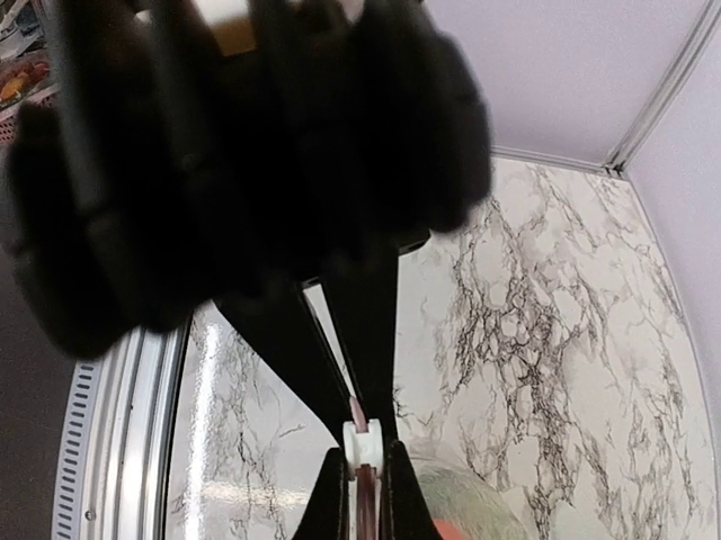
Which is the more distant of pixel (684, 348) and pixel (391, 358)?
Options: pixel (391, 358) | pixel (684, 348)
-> pixel (684, 348)
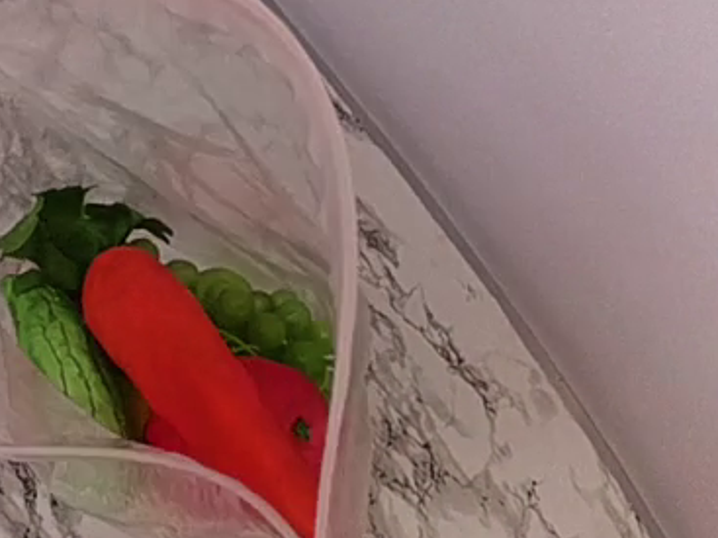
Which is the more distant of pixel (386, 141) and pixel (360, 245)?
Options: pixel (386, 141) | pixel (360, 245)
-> pixel (386, 141)
